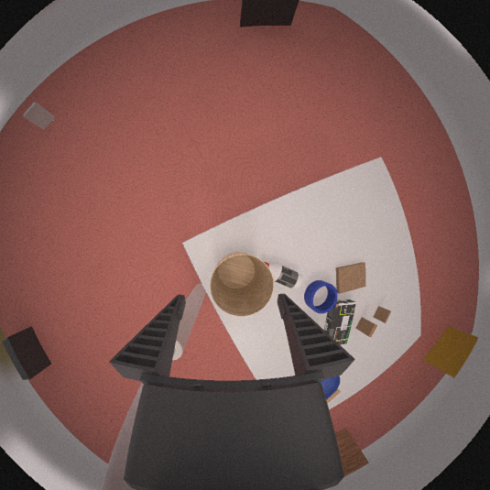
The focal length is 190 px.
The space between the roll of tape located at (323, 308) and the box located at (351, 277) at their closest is 26 mm.
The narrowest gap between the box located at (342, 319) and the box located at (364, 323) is 56 mm.
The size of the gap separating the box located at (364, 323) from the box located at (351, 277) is 122 mm.
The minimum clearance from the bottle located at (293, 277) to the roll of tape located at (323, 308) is 46 mm.
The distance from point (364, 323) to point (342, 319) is 122 mm.
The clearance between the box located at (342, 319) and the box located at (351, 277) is 26 mm.
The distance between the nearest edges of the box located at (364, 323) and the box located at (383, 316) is 49 mm.
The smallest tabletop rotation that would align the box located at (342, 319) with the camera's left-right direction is 86°.
